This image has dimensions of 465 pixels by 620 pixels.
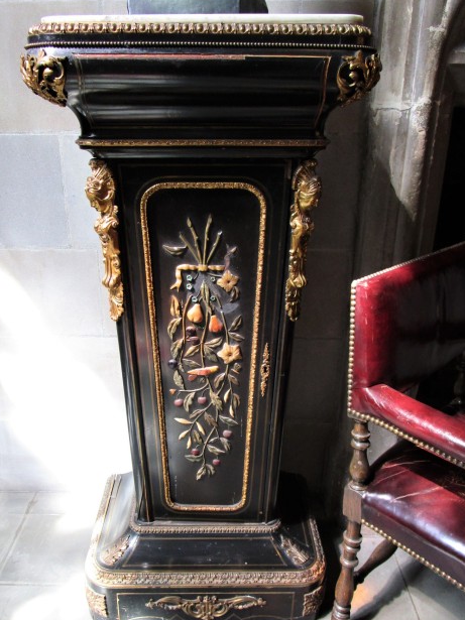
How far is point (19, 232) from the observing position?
1.70 meters

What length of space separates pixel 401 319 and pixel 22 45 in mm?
1230

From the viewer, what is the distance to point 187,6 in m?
1.12

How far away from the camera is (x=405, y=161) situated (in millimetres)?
1450

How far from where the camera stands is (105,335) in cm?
181

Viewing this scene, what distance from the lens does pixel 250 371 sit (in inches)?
53.4

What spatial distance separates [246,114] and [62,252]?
2.83ft

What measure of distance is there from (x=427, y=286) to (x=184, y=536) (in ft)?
3.03

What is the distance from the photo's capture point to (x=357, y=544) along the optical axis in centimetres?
136

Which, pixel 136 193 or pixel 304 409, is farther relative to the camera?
pixel 304 409

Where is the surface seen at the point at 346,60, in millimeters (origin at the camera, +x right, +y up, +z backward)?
(208, 454, -1024)

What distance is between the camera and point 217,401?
1.38 m

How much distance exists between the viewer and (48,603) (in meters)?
1.58

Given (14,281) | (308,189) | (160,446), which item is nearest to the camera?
(308,189)

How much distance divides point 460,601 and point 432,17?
5.14 feet

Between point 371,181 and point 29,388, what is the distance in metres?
1.28

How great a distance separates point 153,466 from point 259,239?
2.18 feet

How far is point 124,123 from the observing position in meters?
1.10

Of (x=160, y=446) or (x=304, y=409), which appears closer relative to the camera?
(x=160, y=446)

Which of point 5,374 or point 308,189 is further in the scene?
point 5,374

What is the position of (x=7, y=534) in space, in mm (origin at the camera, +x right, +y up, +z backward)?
(-733, -733, -1813)

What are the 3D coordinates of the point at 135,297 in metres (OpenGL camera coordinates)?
(-0.22, 0.03, -1.28)

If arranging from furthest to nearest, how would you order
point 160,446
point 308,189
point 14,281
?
point 14,281
point 160,446
point 308,189
